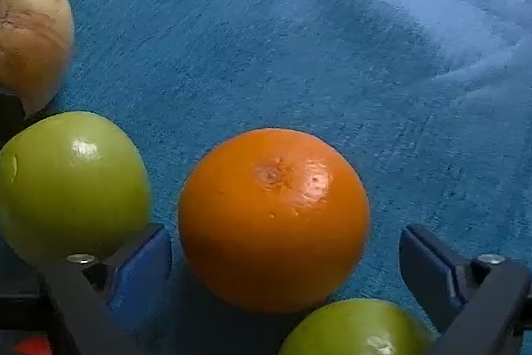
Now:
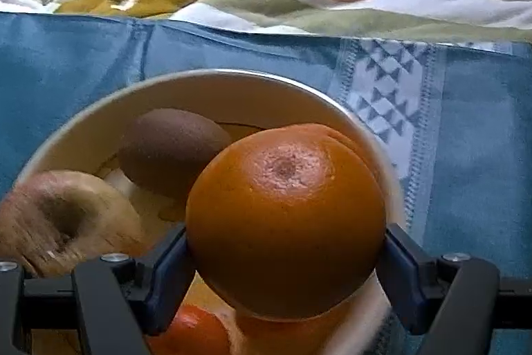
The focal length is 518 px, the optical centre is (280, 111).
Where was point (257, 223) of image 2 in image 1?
moved
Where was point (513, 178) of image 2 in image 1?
out of view
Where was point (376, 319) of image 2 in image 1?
out of view
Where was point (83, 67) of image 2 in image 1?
[516, 62]
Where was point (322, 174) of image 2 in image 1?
moved
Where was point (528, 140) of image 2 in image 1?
out of view
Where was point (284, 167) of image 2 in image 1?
moved
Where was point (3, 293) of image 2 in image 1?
on the gripper
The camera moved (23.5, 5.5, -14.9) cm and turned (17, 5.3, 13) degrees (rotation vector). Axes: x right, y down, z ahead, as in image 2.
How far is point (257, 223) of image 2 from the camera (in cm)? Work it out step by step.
In image 1: it moved, so can't triangulate
Depth by eye ≈ 11.5 cm
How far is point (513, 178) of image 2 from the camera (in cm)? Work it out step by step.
In image 1: out of view, so can't triangulate
Depth by eye ≈ 26.2 cm
